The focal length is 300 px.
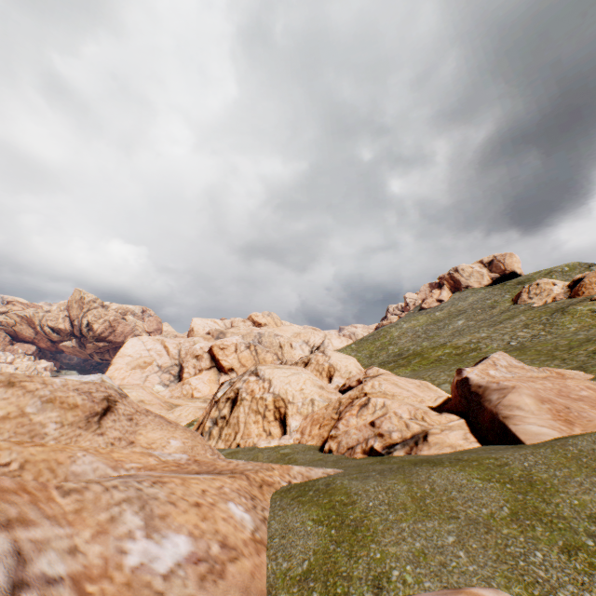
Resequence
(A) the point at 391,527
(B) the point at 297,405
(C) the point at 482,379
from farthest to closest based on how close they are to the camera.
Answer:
(B) the point at 297,405
(C) the point at 482,379
(A) the point at 391,527

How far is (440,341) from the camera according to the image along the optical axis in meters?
65.2

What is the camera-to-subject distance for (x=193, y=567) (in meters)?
3.57

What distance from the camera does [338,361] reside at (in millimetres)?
36969

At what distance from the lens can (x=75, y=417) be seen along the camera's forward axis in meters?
10.1

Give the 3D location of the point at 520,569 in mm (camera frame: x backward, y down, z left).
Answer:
(-3484, 3174, -2597)

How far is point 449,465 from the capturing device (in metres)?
6.30

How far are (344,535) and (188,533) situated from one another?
2.28 meters

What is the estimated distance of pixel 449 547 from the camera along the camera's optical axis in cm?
394

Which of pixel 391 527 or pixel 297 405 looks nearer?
pixel 391 527

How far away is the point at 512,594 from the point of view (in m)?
3.22

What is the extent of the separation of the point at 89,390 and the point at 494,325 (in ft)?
221

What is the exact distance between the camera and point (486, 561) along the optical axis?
3658 mm

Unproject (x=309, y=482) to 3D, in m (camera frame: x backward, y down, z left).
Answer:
(-6.86, 4.26, -0.27)

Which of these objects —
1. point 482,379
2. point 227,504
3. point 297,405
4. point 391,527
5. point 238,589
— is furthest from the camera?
point 297,405

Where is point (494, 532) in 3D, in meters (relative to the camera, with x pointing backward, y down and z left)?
(-4.08, 3.21, -2.70)

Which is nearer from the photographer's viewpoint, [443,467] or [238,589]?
[238,589]

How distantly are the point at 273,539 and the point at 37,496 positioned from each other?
3.29m

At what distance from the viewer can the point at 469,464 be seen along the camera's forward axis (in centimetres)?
597

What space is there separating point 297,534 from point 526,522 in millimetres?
3301

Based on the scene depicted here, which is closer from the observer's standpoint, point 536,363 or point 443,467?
point 443,467

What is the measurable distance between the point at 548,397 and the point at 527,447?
4.00 metres

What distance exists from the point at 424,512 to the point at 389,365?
5264cm
